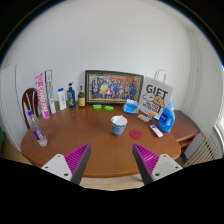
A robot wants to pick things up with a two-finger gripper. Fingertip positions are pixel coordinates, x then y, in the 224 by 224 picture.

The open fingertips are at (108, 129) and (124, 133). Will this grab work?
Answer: No

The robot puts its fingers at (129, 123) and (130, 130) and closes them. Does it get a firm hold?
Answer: No

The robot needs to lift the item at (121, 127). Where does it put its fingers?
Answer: [[110, 126], [125, 129]]

